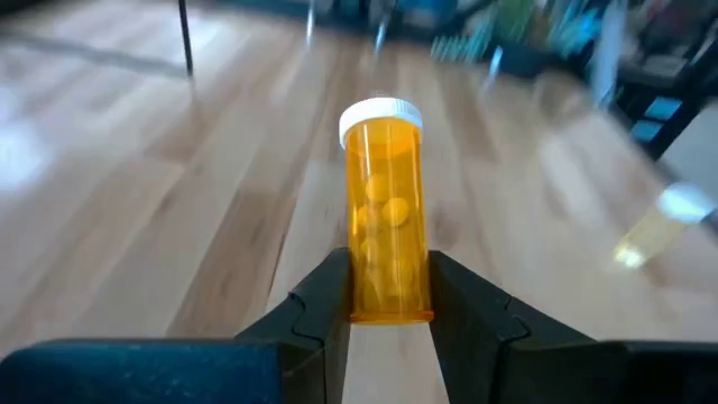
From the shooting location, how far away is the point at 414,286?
9.1 centimetres

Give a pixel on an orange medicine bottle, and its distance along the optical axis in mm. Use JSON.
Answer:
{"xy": [385, 213], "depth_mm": 97}

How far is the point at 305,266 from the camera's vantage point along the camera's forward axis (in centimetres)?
22.6

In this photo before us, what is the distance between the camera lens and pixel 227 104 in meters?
0.351

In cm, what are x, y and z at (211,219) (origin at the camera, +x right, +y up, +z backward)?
(-10.0, -1.0, -24.2)

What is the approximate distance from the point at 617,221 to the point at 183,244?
0.344 m

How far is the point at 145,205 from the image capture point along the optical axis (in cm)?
24.1

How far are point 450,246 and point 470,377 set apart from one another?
19.2 cm

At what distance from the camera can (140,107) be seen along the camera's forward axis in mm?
325

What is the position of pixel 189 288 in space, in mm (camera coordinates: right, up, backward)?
(-97, -47, -203)

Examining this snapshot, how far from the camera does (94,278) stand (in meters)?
0.197

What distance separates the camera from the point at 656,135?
2.058 feet

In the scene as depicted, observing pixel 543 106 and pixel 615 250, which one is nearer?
pixel 615 250

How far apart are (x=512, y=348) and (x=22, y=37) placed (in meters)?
0.543

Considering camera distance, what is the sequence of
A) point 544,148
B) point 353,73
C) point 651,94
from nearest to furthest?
point 544,148
point 353,73
point 651,94

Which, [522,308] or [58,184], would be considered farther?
[58,184]

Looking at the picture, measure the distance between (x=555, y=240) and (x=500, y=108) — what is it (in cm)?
22.0

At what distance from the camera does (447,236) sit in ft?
0.873
